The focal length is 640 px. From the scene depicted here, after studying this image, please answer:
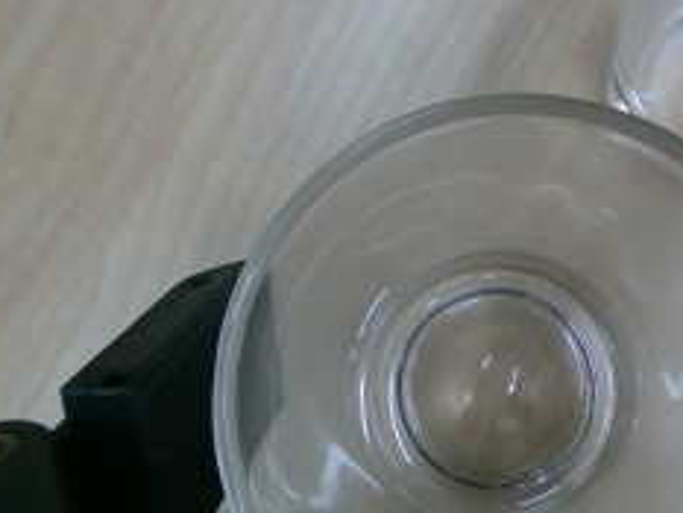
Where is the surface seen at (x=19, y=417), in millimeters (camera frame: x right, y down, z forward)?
(-87, 44, 187)

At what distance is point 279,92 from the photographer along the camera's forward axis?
0.192 m

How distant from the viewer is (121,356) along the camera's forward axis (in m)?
0.076

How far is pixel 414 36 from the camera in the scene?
187 mm

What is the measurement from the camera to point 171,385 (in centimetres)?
7.4

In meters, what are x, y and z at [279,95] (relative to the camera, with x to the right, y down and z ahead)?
(-0.017, -0.047, 0.192)

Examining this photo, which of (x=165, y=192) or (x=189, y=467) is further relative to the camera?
(x=165, y=192)

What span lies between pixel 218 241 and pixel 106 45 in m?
0.073

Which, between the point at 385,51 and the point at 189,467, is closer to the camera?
the point at 189,467

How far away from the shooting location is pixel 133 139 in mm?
198

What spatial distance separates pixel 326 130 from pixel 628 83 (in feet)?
0.281

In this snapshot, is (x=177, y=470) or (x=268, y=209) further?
(x=268, y=209)

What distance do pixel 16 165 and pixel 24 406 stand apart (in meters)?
0.070

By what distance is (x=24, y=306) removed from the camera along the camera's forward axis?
194 millimetres

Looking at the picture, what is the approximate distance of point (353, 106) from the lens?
18.6 centimetres

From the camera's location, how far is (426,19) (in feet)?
0.613

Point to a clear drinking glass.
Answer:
(526, 379)

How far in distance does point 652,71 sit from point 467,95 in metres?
0.052
